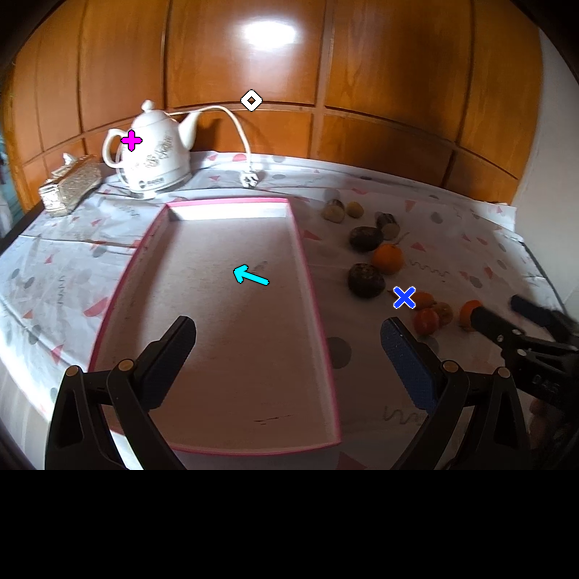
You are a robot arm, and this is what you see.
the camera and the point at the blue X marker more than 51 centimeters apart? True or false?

False

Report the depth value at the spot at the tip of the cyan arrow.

23.7 centimeters

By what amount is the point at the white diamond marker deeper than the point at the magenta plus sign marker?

10.5 centimeters

